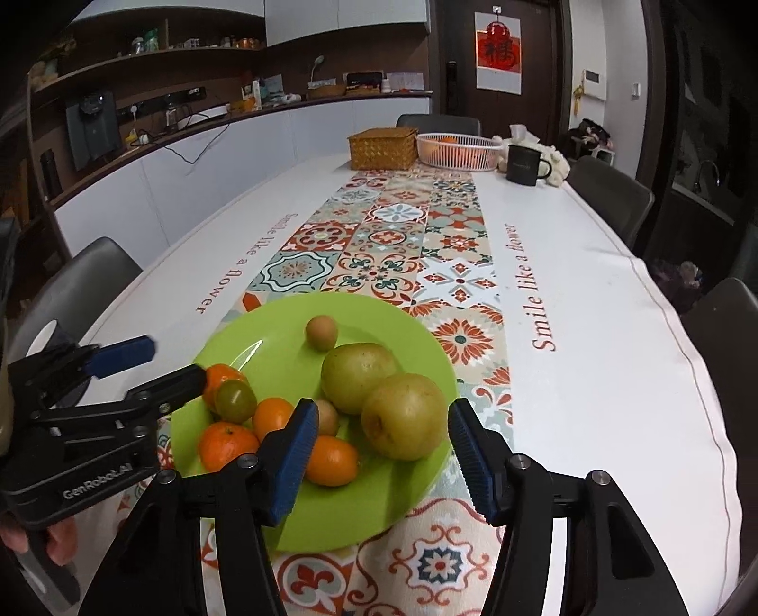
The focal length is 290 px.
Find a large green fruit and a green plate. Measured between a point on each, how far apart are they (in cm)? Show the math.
Large green fruit: pixel (351, 368), depth ≈ 17.6 cm
Green plate: pixel (264, 343), depth ≈ 24.7 cm
Offset across the image ≈ 8.8 cm
Depth offset = 24.7 - 17.6 = 7.1 cm
Distance = √(offset across the image² + depth offset²) = √(8.8² + 7.1²) = 11.3 cm
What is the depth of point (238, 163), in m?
1.159
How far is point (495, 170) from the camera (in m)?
0.707
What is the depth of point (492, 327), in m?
0.263
